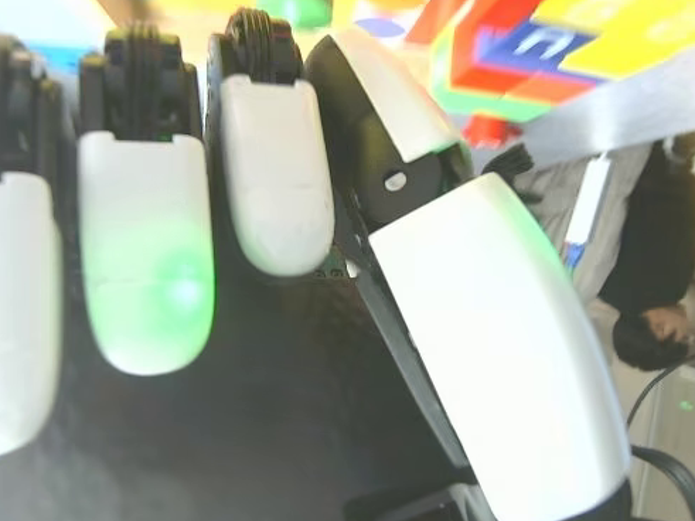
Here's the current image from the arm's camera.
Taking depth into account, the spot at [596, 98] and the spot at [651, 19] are 20.5 centimetres apart.
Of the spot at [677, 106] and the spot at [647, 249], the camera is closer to the spot at [677, 106].
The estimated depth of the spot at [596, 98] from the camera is 32.8 centimetres.
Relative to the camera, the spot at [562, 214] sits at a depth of 132.0 centimetres.
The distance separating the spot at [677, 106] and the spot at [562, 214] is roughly 106.8 centimetres.
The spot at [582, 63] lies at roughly 18.2 centimetres from the camera.
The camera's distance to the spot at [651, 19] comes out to 14.4 centimetres.
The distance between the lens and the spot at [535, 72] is 19.8 centimetres.
